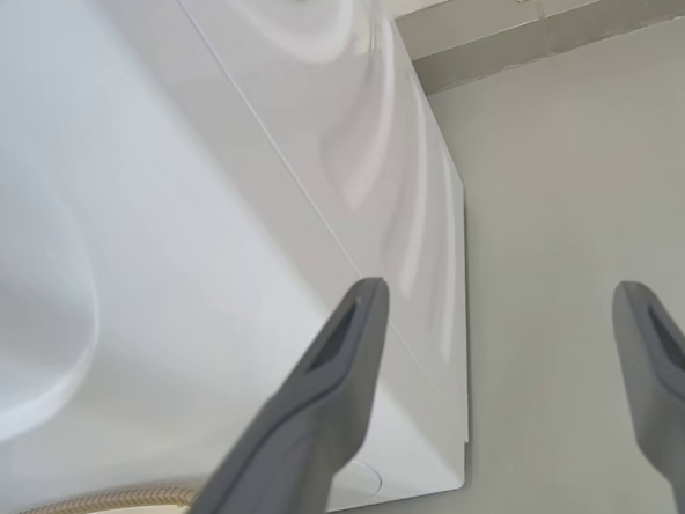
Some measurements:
How far is the point at (x=7, y=435) from where the picture was taken?
18.1 inches from the camera.
How far does the point at (x=383, y=136) lie from the point of view of this shot?
About 19.2 inches from the camera.
Measure how far the point at (x=383, y=136) and the point at (x=75, y=152) are from each other.
About 10.3 inches.
How far does the point at (x=153, y=418) lie from the point of view of this shot?
Somewhere near 16.6 inches.
Give the depth of the point at (x=450, y=45) relative to the camera.
Around 37.1 inches.
